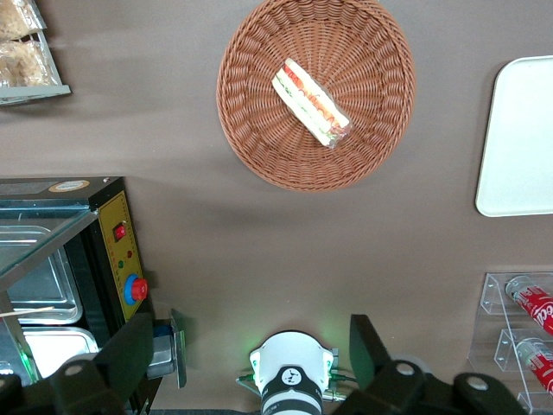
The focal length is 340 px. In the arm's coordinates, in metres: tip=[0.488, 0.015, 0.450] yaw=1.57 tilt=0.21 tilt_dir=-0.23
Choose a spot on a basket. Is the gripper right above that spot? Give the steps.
Basket: at (258, 146)
Where the gripper would land: (282, 149)
Gap right in the image: about -0.038 m
Gap up in the image: about 0.008 m
Image right, in the arm's axes = (cos(yaw), sin(yaw)) = (cos(1.57), sin(1.57)) = (0.001, 1.000)
Image up, in the arm's axes = (-sin(yaw), cos(yaw)) = (-1.000, 0.001)
Move = gap right * image right + gap up * image up = -0.038 * (0.001, 1.000) + 0.008 * (-1.000, 0.001) = (-0.008, -0.038) m
Target = tip + move = (0.488, 0.015) + (-0.008, -0.038) = (0.480, -0.023) m
Length of the move = sqrt((-0.008)^2 + (-0.038)^2) = 0.039 m
Lined up (within 0.02 m)? 0.039 >= 0.02, so no
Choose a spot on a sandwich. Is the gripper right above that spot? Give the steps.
Sandwich: at (309, 102)
Where the gripper would land: (282, 149)
Gap right in the image: about 0.042 m
Gap up in the image: about 0.081 m
Image right, in the arm's axes = (cos(yaw), sin(yaw)) = (cos(1.57), sin(1.57)) = (0.001, 1.000)
Image up, in the arm's axes = (-sin(yaw), cos(yaw)) = (-1.000, 0.001)
Move = gap right * image right + gap up * image up = 0.042 * (0.001, 1.000) + 0.081 * (-1.000, 0.001) = (-0.081, 0.042) m
Target = tip + move = (0.488, 0.015) + (-0.081, 0.042) = (0.407, 0.057) m
Length of the move = sqrt((-0.081)^2 + 0.042^2) = 0.091 m
Lined up (within 0.02 m)? 0.091 >= 0.02, so no
